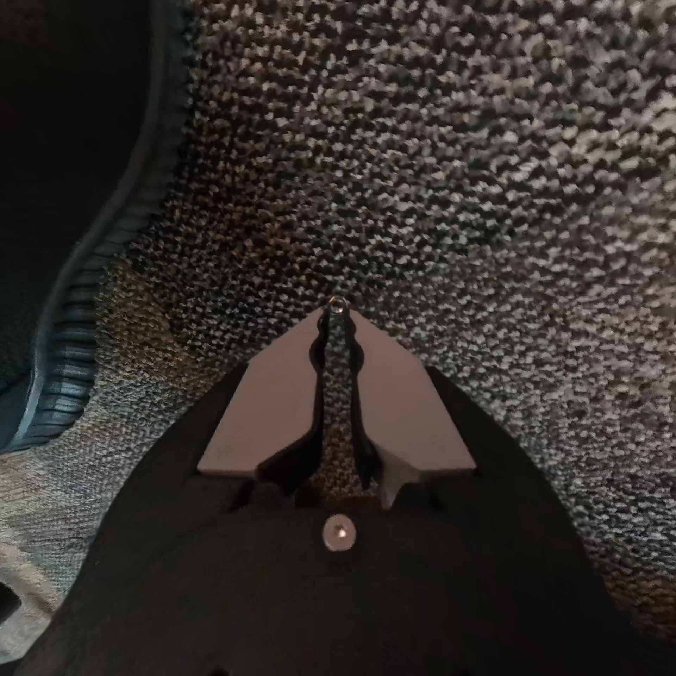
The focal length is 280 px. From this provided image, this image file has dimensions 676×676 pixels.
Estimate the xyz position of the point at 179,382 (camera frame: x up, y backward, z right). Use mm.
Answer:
(-34, -217, -121)

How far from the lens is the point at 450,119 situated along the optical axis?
122mm

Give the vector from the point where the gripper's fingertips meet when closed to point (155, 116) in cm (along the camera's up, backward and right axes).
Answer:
(9.0, 2.0, -8.5)

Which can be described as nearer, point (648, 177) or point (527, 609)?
point (527, 609)

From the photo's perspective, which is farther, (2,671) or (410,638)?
(2,671)

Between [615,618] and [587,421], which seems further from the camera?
[587,421]

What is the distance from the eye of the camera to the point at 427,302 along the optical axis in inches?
5.93

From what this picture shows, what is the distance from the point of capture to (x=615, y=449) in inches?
5.96

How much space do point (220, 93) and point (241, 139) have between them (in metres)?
0.022

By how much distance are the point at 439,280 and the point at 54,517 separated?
0.520 metres

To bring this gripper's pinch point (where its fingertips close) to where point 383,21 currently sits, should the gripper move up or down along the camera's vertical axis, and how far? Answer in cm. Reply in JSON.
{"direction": "up", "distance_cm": 11.6}

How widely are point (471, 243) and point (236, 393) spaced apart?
4.88 inches

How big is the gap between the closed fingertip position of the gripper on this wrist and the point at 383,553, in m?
0.117

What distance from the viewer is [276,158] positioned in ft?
0.476

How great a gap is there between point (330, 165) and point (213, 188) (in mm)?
68

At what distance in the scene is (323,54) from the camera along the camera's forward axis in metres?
0.125

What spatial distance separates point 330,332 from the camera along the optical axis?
0.171 m

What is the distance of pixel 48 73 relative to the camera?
106 mm

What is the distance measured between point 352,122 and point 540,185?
88mm

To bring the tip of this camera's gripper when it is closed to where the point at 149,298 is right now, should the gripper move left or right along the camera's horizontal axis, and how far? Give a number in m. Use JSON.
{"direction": "left", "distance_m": 0.130}

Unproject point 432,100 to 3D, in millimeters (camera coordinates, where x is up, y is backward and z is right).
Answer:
(101, -121, 41)

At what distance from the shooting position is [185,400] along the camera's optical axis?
0.729 feet

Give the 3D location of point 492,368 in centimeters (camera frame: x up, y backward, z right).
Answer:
(-1.6, -15.4, 8.4)

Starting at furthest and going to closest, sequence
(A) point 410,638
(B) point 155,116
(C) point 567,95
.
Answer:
(B) point 155,116
(C) point 567,95
(A) point 410,638

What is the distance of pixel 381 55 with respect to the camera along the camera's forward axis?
12.0cm

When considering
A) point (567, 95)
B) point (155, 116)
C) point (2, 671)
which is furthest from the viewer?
point (2, 671)

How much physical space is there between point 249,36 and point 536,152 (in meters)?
0.138
